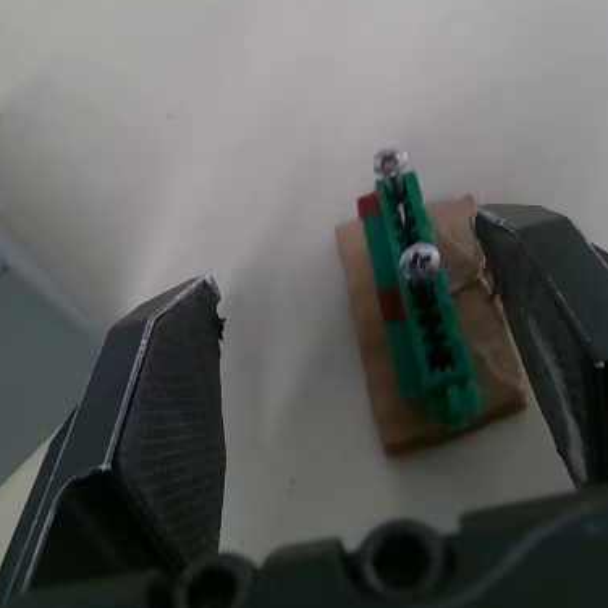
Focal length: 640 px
(1) To group a napkin with the green terminal block at x=419, y=314, which side of the photo, left or right, should it be placed on?
Solution: right
(2) If the screw at x=419, y=259 were pushed a little toward the left edge of the frame, would it get farther from the centre?
Solution: no
